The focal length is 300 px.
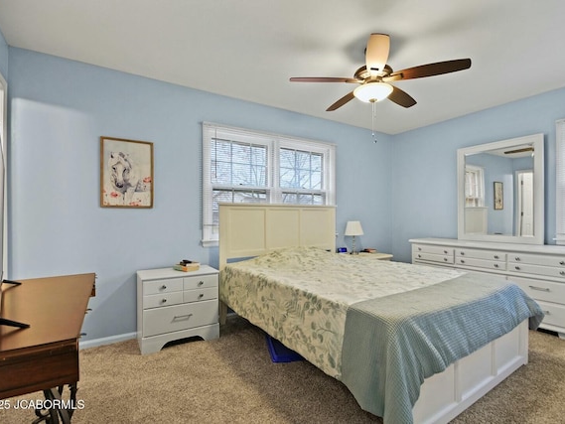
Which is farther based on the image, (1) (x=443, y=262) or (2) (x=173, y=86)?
(1) (x=443, y=262)

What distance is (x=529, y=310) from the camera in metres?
2.22

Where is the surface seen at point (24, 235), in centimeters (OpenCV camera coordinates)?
(-213, 20, 257)

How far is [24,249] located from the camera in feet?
8.43

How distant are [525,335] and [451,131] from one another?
2.94 metres

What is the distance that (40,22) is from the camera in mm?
2259

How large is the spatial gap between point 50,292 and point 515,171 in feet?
14.8

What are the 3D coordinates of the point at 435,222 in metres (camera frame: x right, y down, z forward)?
(2.31, 0.16, 4.52)

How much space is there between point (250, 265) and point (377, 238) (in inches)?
103

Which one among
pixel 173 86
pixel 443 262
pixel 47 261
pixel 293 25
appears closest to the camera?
pixel 293 25

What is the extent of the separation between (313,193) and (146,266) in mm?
2323

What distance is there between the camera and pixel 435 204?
4.51m

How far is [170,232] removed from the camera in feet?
10.5

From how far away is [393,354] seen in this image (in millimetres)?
1414

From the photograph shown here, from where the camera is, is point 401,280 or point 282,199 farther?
point 282,199

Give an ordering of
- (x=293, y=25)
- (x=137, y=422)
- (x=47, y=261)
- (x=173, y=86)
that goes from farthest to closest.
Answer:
(x=173, y=86), (x=47, y=261), (x=293, y=25), (x=137, y=422)

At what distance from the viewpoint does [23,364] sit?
0.83m

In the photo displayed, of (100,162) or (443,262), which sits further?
(443,262)

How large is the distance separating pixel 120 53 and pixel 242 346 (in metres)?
2.80

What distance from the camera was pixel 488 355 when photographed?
1.98m

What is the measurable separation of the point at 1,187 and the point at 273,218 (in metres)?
2.51

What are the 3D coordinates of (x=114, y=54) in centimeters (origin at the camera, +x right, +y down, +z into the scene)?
(-145, -136, 266)

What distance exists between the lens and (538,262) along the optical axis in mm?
2987
